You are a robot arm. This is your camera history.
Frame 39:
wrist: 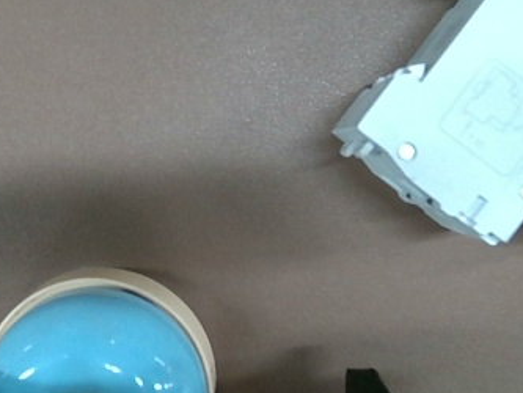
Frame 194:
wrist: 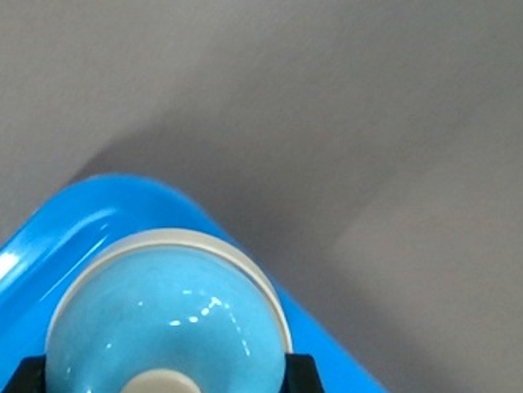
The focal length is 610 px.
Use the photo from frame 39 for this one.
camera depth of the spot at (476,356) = 18 cm
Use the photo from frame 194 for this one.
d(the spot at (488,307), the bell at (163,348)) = 17 cm
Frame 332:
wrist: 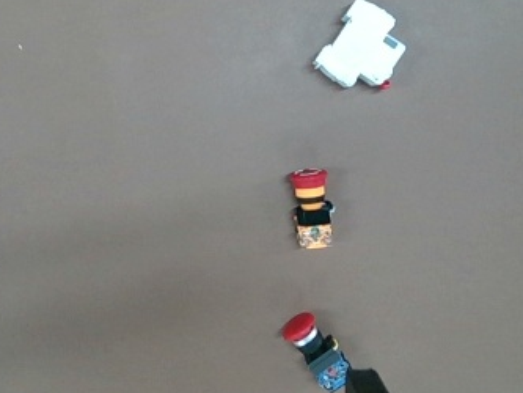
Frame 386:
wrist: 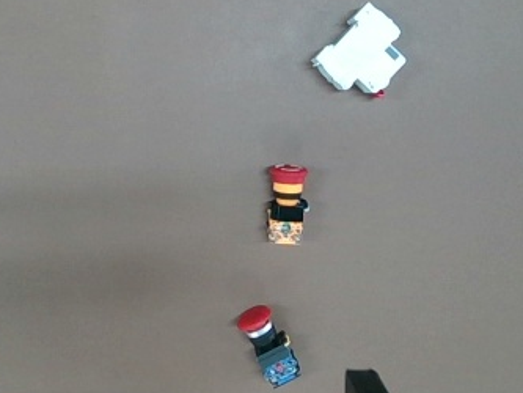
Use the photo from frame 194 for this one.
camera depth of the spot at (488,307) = 25 cm
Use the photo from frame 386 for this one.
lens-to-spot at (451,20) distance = 62 cm
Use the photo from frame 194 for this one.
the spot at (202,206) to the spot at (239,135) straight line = 3 cm
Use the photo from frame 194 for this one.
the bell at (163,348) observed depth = 13 cm
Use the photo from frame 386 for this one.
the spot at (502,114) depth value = 64 cm
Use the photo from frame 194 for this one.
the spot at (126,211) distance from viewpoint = 19 cm
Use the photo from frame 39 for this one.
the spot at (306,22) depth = 17 cm
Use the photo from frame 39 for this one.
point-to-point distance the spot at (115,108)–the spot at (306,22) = 6 cm
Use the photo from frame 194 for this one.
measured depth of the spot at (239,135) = 23 cm
